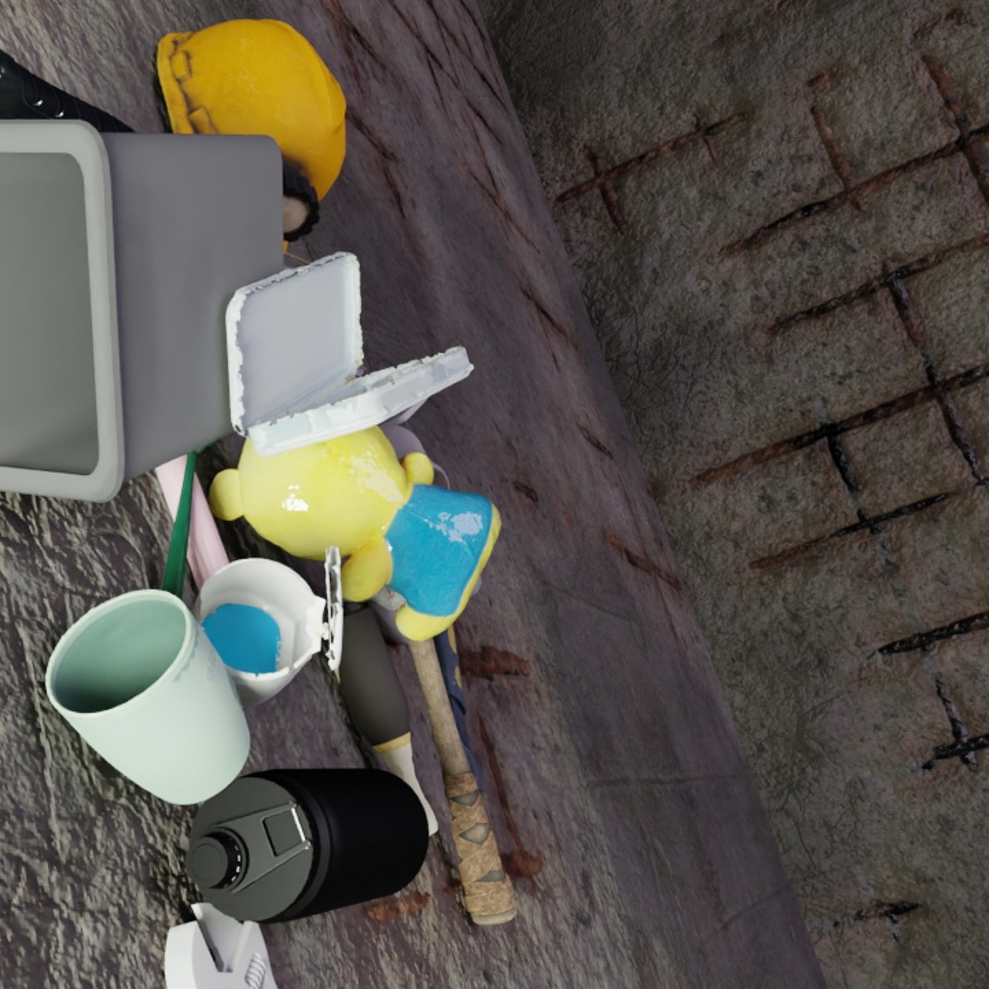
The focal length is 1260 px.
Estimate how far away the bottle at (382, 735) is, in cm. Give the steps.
Edges: (350, 609), (431, 834)
Real span across the view ≈ 18.9 cm
Span in the image = √((431 - 350)² + (834 - 609)²) = 239 px
Distance from the camera = focal length × real span / span in the image = 1260 × 18.9 / 239 = 99.6 cm
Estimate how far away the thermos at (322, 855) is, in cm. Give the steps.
Edges: (186, 850), (428, 846)
Real span across the view ≈ 14.6 cm
Span in the image = √((428 - 186)² + (850 - 846)²) = 242 px
Distance from the camera = focal length × real span / span in the image = 1260 × 14.6 / 242 = 76.0 cm
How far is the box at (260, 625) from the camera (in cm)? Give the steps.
Edges: (256, 558), (256, 703)
Real span across the view ≈ 8.6 cm
Span in the image = 703 - 558 = 145 px
Distance from the camera = focal length × real span / span in the image = 1260 × 8.6 / 145 = 74.7 cm
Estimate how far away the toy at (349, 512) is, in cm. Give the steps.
Edges: (244, 444), (473, 594)
Real span across the view ≈ 20.4 cm
Span in the image = √((473 - 244)² + (594 - 444)²) = 274 px
Distance from the camera = focal length × real span / span in the image = 1260 × 20.4 / 274 = 93.8 cm
